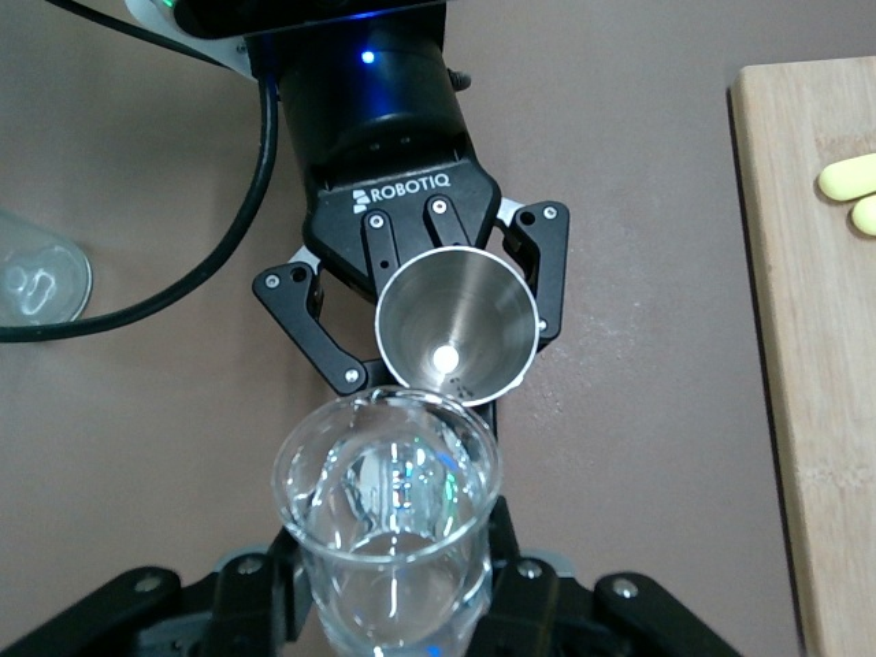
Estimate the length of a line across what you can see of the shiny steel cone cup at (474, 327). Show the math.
Real size: about 4.9 cm
Opposite edges: (381, 297), (535, 348)
Size in the image = sqrt((535 - 381)^2 + (348 - 297)^2) = 162 px
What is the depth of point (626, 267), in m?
0.309
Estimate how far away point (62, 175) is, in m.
0.357
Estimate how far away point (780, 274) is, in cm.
28.2
